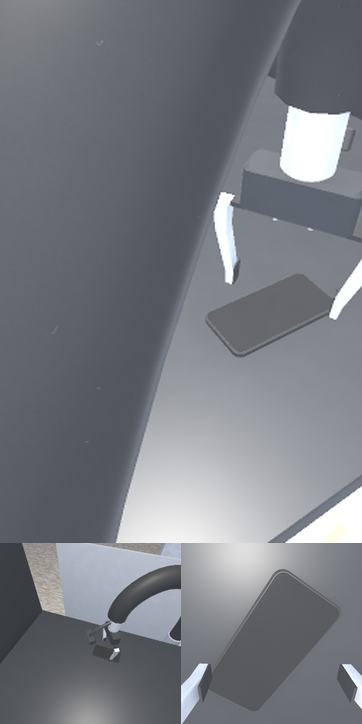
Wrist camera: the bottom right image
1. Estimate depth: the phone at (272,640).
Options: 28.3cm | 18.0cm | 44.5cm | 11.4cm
18.0cm
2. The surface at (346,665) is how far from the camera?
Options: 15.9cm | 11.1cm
15.9cm
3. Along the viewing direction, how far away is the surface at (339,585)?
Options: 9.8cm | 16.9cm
16.9cm
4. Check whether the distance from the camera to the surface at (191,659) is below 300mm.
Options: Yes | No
Yes
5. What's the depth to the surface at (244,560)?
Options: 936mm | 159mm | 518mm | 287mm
159mm
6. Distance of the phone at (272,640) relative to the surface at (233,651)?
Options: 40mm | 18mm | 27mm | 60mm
40mm
